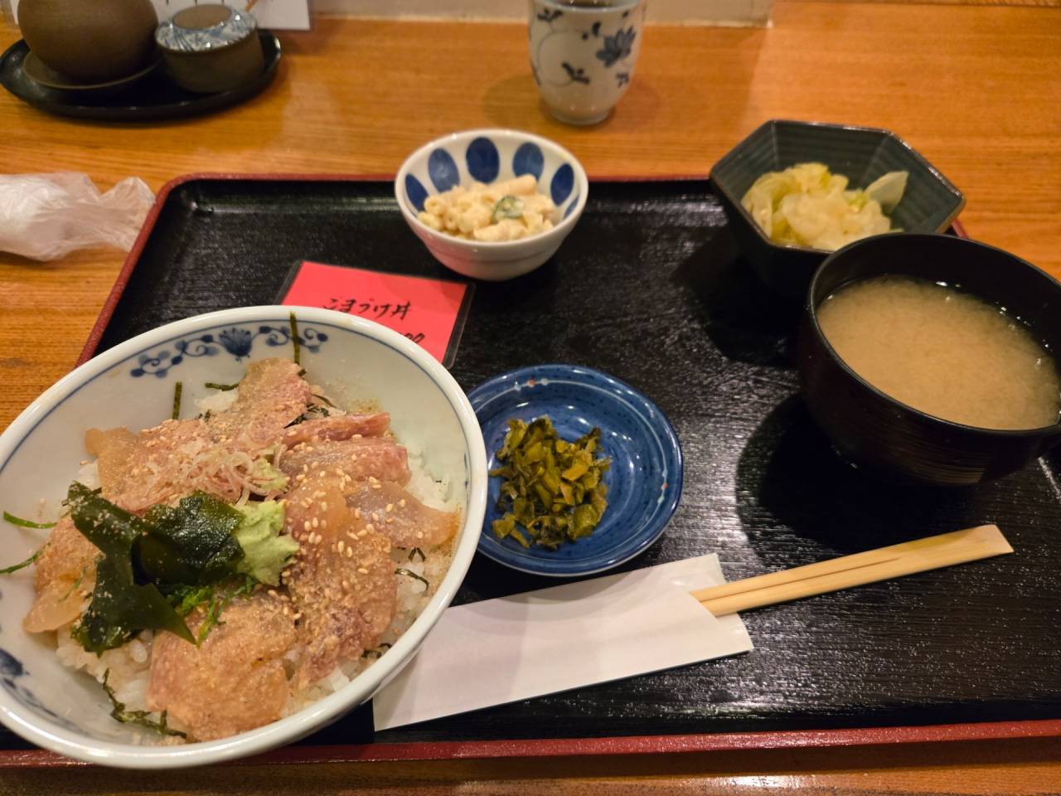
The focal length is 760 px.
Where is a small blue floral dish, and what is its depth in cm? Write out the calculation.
Pixel: (621, 442)
Endpoints: (534, 367), (636, 554)
Size in the image = √((636 - 534)² + (554 - 367)²) = 213 px
Actual size ≈ 8.9 cm
Distance from the camera = focal length × actual size / size in the image = 760 × 8.9 / 213 = 31.8 cm
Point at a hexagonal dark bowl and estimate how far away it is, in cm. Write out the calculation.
Pixel: (840, 158)
Endpoints: (722, 201), (942, 175)
Size in the image = √((942 - 722)² + (201 - 175)²) = 222 px
Actual size ≈ 11.2 cm
Distance from the camera = focal length × actual size / size in the image = 760 × 11.2 / 222 = 38.3 cm
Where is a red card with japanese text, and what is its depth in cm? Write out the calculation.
Pixel: (386, 302)
Endpoints: (288, 279), (462, 321)
Size in the image = √((462 - 288)² + (321 - 279)²) = 179 px
Actual size ≈ 9.0 cm
Distance from the camera = focal length × actual size / size in the image = 760 × 9.0 / 179 = 38.2 cm
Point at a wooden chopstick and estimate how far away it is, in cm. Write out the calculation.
Pixel: (855, 570)
Endpoints: (703, 602), (1005, 538)
Size in the image = √((1005 - 703)² + (602 - 538)²) = 309 px
Actual size ≈ 11.7 cm
Distance from the camera = focal length × actual size / size in the image = 760 × 11.7 / 309 = 28.8 cm
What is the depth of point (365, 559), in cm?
23.6
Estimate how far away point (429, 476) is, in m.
0.28
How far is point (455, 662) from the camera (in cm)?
26.4
